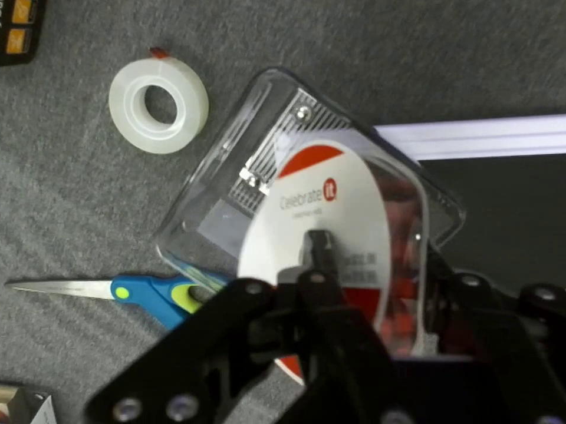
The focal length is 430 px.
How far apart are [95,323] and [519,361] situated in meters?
0.34

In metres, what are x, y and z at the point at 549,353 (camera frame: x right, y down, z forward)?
(0.073, 0.039, 0.116)

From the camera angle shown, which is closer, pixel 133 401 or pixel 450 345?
pixel 133 401

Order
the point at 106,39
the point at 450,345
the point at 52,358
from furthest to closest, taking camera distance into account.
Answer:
1. the point at 52,358
2. the point at 106,39
3. the point at 450,345

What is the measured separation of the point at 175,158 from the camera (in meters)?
0.29

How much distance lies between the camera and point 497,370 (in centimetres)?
8.2

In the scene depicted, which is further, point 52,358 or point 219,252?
point 52,358

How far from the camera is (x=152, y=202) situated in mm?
304

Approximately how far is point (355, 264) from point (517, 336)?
2.48 inches

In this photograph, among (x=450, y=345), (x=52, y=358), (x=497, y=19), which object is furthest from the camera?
(x=52, y=358)

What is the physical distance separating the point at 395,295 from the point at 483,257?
7.16 inches

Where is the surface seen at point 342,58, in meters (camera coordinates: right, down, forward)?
(0.035, -0.090, 0.253)

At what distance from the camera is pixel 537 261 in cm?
28.8

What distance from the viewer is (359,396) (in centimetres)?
7.3

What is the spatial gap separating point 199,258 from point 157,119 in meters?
0.11

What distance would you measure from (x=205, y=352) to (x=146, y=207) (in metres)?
0.23

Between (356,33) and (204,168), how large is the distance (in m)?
0.13

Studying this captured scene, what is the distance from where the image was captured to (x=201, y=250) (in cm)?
31.7

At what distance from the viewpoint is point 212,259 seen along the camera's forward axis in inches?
12.54

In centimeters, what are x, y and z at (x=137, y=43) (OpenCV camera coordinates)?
(-8.7, -10.1, 26.1)

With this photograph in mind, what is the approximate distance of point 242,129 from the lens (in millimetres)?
276

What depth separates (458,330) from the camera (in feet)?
0.36

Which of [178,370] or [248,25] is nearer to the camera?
[178,370]
